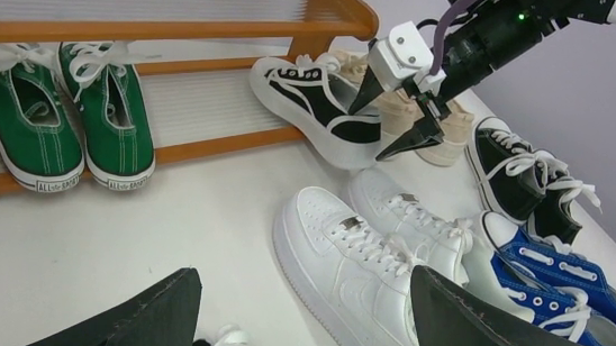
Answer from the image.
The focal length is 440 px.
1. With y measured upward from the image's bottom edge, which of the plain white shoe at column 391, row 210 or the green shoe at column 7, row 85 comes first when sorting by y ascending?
the plain white shoe
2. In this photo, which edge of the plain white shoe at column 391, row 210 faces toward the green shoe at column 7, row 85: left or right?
left
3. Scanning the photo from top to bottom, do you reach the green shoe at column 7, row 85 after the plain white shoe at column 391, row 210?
no
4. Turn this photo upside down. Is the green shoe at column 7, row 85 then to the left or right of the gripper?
right
